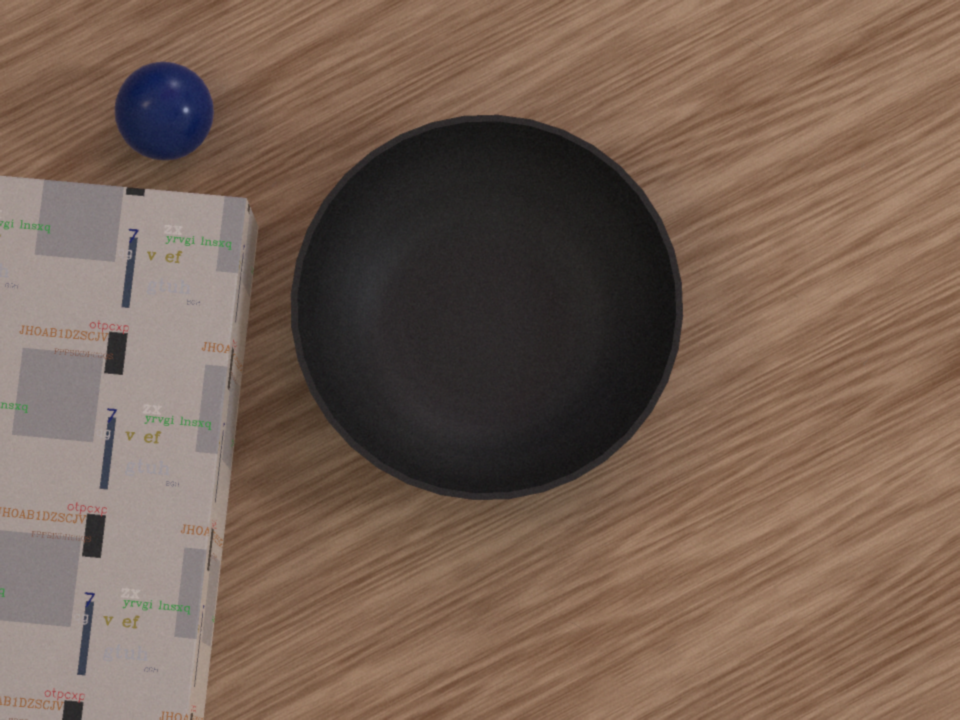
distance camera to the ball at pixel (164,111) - 45 inches
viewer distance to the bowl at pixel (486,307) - 46 inches
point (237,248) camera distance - 44 inches
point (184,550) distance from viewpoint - 43 inches
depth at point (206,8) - 47 inches
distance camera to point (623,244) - 45 inches
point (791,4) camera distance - 47 inches
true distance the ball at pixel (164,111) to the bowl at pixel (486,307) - 7 inches
